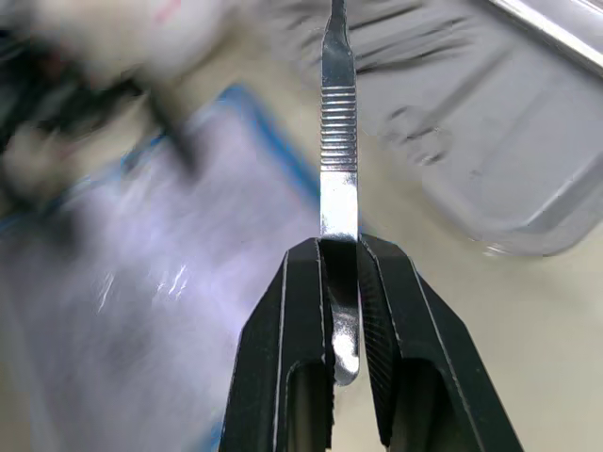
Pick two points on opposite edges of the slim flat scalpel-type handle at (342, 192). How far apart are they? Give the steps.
Real size ≈ 1.0 cm
Edge pixels: (321, 192), (357, 192)
Apparent size = 357 − 321 = 36 px
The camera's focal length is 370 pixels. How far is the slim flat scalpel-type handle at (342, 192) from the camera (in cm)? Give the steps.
Depth = focal length × real size ÷ apparent size = 370 × 1.0 ÷ 36 = 10.3 cm
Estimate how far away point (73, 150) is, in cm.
23.5
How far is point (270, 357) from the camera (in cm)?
6.0
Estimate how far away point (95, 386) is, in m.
0.18
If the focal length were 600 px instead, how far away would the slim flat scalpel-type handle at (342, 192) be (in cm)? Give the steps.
Depth = focal length × real size ÷ apparent size = 600 × 1.0 ÷ 36 = 16.7 cm
